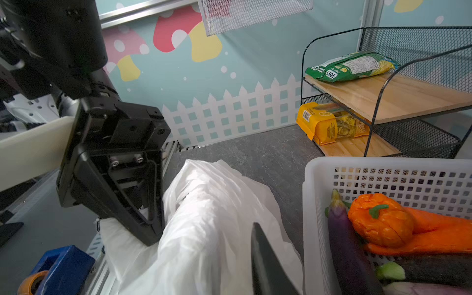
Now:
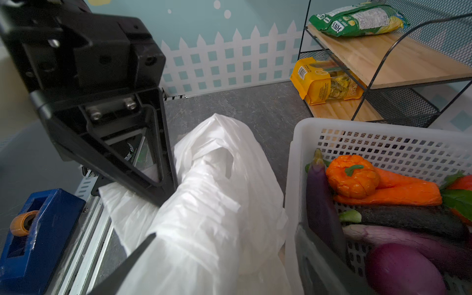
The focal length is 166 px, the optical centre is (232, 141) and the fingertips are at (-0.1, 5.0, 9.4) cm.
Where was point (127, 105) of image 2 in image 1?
[136, 159]
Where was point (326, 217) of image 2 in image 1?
[358, 273]
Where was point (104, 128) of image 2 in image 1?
[117, 173]
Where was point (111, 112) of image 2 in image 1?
[123, 163]
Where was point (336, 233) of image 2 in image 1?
[375, 294]
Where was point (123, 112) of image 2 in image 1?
[132, 164]
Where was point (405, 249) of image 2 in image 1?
out of view
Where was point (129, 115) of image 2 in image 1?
[136, 166]
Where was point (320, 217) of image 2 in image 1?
[350, 274]
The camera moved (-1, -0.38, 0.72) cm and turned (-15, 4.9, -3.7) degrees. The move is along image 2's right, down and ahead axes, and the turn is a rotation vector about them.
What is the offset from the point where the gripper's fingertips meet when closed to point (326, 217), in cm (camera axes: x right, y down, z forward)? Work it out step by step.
In image 1: (358, 273)
Lens distortion: small, but non-square pixels can throw off triangulation
Depth: about 24.9 cm
Right of the camera: about 14.3 cm
Down from the camera: about 10.8 cm
From the fingertips = (right, down, depth) - fingertips = (14.3, 10.8, 24.9) - (-0.1, 5.0, 9.4) = (14.4, 5.8, 15.5) cm
Between the fingers? no
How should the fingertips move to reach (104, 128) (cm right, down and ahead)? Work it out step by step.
In image 1: (117, 173)
Lens distortion: small
Without the rotation = (117, 173) rotated by (15, -4.9, 3.7) degrees = (95, 121)
Parallax in x = 95 - 104 = -9 px, too small to triangulate
Depth: about 10.3 cm
Right of the camera = (x - centre x) * depth / focal length = (104 - 232) * 10.3 / 166 = -7.9 cm
Down from the camera = (y - centre y) * depth / focal length = (128 - 141) * 10.3 / 166 = -0.8 cm
From the fingertips = (right, down, depth) - fingertips = (-7.9, -0.8, 10.3) - (-0.1, 5.0, 9.4) = (-7.8, -5.8, 0.9) cm
Between the fingers? no
